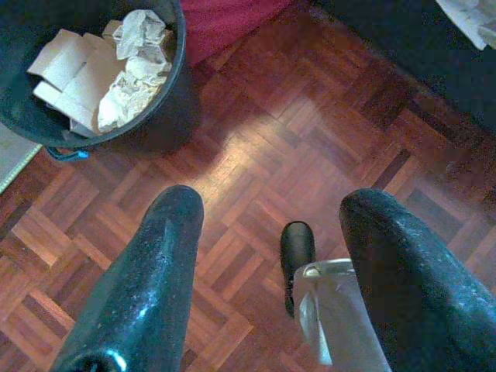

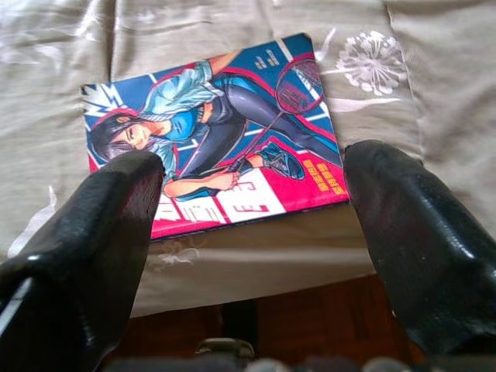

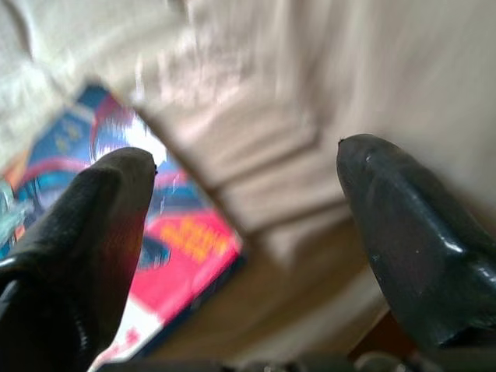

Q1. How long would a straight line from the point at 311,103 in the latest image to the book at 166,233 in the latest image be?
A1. 0.090 m.

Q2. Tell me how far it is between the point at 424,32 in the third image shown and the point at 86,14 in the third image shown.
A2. 0.264 m.

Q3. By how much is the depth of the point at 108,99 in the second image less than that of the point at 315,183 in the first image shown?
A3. 0.380 m.

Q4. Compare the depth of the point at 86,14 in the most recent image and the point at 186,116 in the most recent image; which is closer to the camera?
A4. The point at 186,116 in the most recent image.

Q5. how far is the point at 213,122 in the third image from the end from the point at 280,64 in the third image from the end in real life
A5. 0.195 m.

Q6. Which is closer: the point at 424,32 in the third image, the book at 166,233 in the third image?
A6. The point at 424,32 in the third image.

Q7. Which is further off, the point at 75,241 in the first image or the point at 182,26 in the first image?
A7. The point at 75,241 in the first image.

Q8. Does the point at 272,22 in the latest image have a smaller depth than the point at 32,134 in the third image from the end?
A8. Yes.

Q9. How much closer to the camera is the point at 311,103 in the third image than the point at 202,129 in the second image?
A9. 0.131 m.

